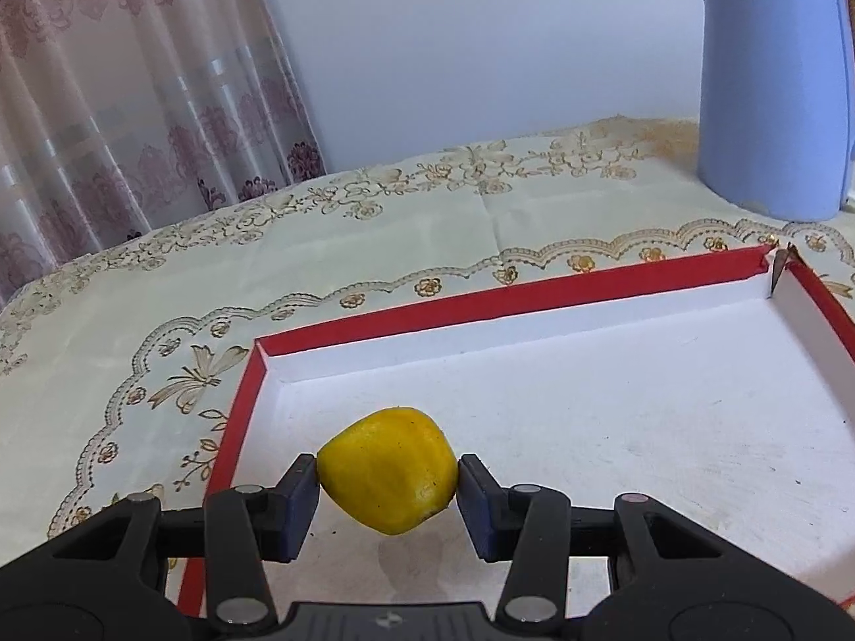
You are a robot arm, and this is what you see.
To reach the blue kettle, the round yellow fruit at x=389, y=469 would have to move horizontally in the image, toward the right.
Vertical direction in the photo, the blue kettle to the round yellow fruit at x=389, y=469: down.
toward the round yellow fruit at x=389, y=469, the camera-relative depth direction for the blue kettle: closer
